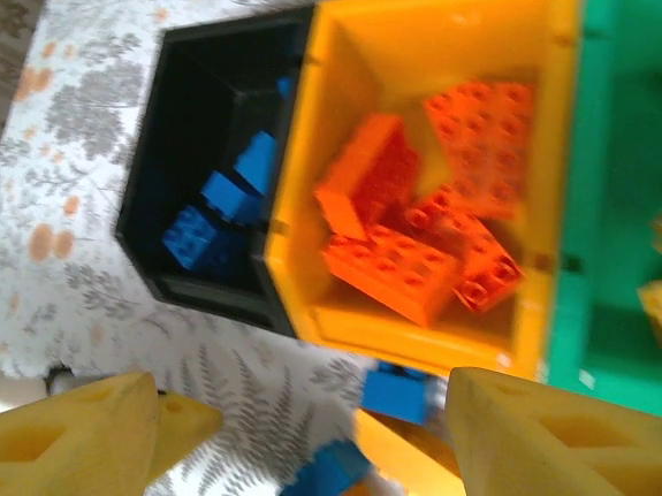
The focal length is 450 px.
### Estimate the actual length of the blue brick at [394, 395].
0.032 metres

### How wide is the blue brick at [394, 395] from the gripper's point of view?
0.021 metres

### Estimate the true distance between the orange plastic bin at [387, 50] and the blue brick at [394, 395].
0.183 metres

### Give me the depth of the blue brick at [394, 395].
0.222 metres

